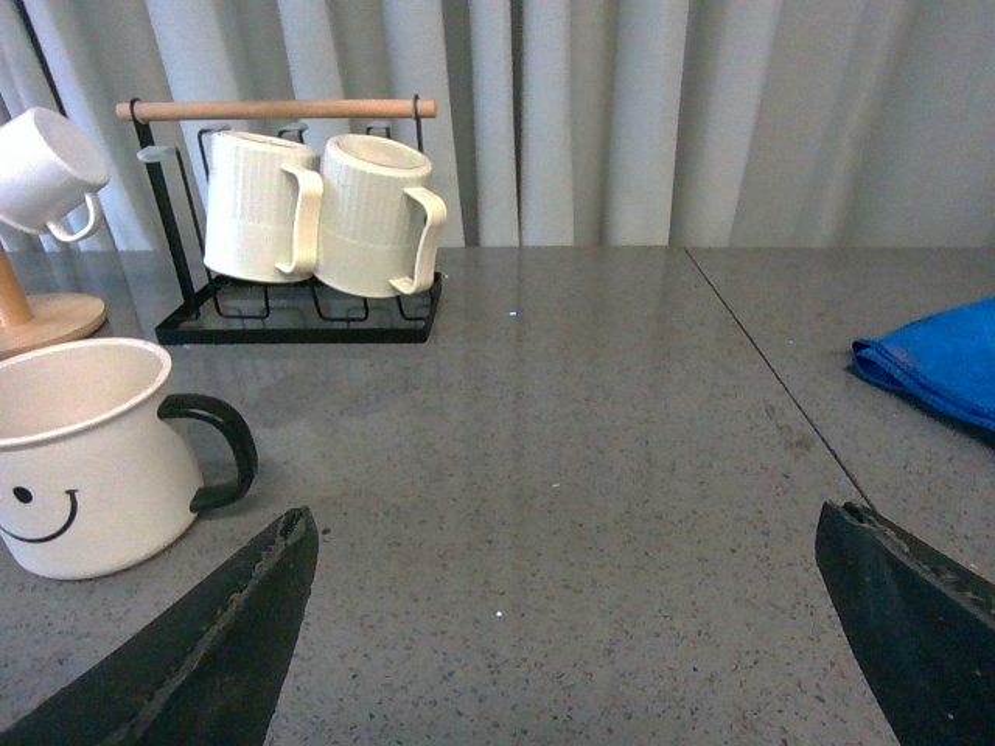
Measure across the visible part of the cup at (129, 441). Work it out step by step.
True size ~ 11.2 cm
Edge pixels: (129, 339), (129, 566)
Apparent size = 566 - 339 = 227 px
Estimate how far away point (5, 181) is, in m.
0.45
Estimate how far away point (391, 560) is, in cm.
30.3
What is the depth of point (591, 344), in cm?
50.4
